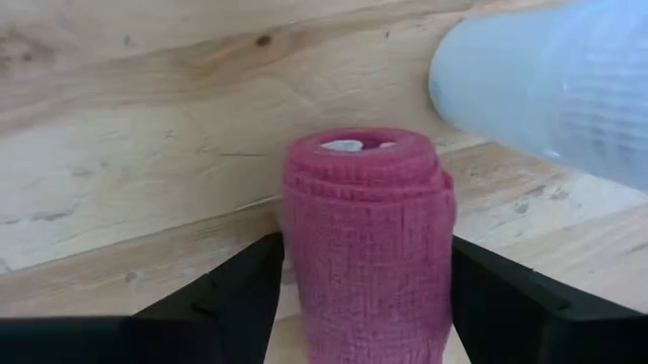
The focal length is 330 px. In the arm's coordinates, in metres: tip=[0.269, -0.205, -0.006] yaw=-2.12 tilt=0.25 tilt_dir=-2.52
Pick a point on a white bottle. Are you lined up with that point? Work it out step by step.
White bottle: at (496, 89)
Where the gripper would land: (357, 242)
Offset right in the image: about 0.028 m
Offset up in the image: about 0.051 m
Image right, in the arm's axes = (cos(yaw), sin(yaw)) = (cos(-2.12), sin(-2.12)) = (-0.522, -0.853)
Image up, in the arm's axes = (-sin(yaw), cos(yaw)) = (0.853, -0.522)
Move = offset right * image right + offset up * image up = 0.028 * (-0.522, -0.853) + 0.051 * (0.853, -0.522) = (0.029, -0.051) m
New position = tip + move = (0.269, -0.205) + (0.029, -0.051) = (0.298, -0.256) m
Length of the move = sqrt(0.029^2 + (-0.051)^2) = 0.059 m
Lined up (within 0.02 m)? 0.059 >= 0.02, so no
